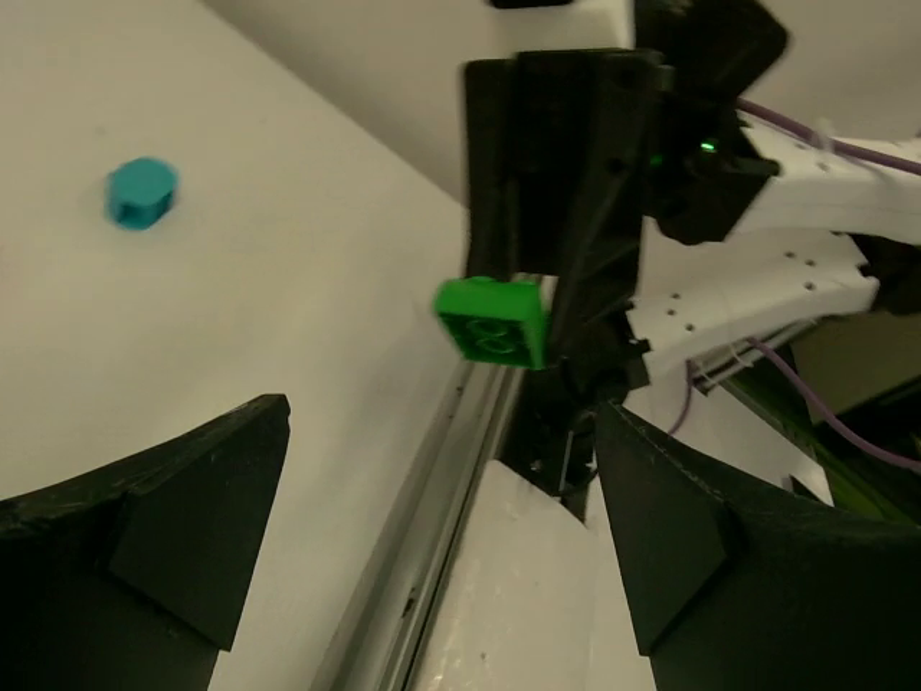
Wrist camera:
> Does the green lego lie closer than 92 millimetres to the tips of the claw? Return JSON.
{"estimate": true}
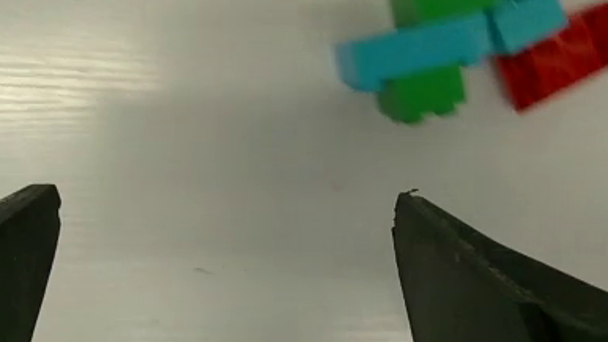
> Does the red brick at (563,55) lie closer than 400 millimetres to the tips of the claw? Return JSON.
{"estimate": true}
